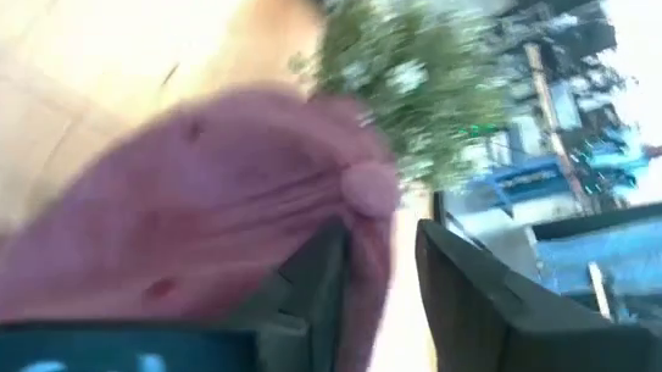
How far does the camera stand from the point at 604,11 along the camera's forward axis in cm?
331.4

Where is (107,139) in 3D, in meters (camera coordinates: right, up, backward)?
(-0.151, 0.031, -0.268)

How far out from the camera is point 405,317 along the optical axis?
53.8cm

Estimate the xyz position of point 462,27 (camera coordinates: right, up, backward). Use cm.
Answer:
(9.8, 11.8, -29.1)

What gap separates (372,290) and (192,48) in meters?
0.318

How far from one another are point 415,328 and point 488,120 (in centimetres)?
34.2

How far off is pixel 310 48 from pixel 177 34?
20.7 centimetres

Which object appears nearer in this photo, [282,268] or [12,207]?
[282,268]

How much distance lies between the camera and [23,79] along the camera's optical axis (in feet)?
0.772

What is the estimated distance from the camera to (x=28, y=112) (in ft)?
0.764

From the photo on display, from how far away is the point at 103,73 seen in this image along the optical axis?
0.276 meters

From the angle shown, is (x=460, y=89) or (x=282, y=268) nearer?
(x=282, y=268)

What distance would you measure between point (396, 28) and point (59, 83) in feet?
0.773

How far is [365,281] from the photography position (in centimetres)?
9.9

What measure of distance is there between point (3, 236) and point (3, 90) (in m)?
0.084

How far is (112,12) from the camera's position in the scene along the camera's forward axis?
293 mm

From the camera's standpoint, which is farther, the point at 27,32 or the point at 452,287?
the point at 27,32

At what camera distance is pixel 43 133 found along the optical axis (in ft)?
0.777

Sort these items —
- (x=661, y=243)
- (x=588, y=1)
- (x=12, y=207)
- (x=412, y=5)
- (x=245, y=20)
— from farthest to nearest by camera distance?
1. (x=588, y=1)
2. (x=661, y=243)
3. (x=245, y=20)
4. (x=412, y=5)
5. (x=12, y=207)

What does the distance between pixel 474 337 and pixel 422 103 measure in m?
0.249

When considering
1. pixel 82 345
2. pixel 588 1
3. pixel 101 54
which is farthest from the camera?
pixel 588 1

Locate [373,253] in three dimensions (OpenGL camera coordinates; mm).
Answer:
(11, -17, -101)

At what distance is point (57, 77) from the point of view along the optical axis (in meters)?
0.251
